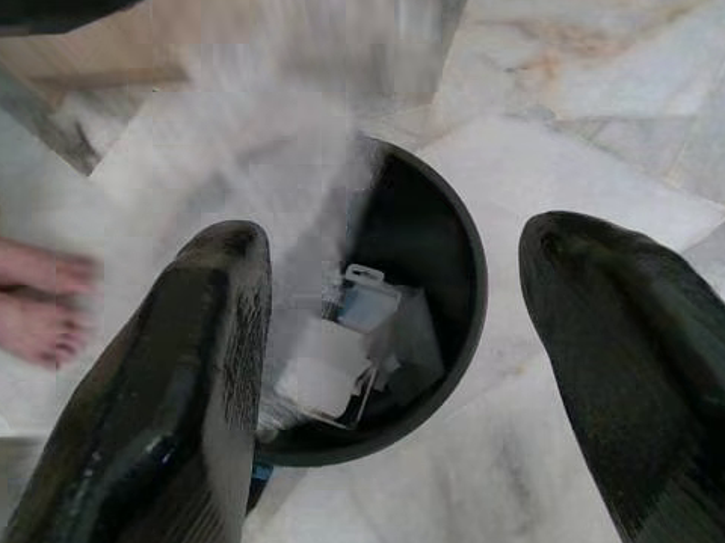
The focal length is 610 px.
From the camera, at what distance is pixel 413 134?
2.850 ft

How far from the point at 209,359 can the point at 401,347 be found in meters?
0.68

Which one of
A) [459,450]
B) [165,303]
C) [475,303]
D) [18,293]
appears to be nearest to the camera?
[165,303]

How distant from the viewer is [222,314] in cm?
6.8

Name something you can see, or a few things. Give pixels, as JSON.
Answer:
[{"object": "black rubbish bin", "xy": [429, 223]}]

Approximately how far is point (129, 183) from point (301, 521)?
545mm

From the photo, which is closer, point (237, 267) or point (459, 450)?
point (237, 267)

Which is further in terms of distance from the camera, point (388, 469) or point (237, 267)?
point (388, 469)

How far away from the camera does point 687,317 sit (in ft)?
0.21

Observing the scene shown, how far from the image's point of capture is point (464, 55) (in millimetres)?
895

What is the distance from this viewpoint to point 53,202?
3.025 ft

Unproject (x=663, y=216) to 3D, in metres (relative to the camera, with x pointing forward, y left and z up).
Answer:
(0.782, -0.378, 0.070)

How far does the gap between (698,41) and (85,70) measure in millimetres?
883

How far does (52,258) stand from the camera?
84.4 cm

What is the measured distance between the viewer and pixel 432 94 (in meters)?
0.88

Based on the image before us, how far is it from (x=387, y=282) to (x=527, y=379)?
20.2 centimetres

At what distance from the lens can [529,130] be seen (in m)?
0.84

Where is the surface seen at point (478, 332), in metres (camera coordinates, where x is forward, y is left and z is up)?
(0.486, -0.089, -0.047)
